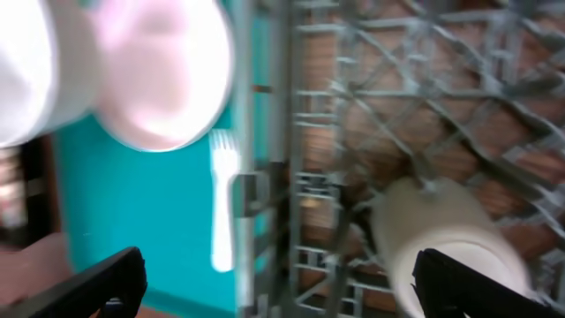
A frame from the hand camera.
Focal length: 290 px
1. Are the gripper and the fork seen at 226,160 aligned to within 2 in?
No.
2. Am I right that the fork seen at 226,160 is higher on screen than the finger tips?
Yes.
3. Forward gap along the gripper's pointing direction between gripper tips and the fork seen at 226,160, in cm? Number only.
19.3
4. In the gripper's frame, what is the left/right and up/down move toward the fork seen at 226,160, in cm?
5.6 to the left / 5.3 down
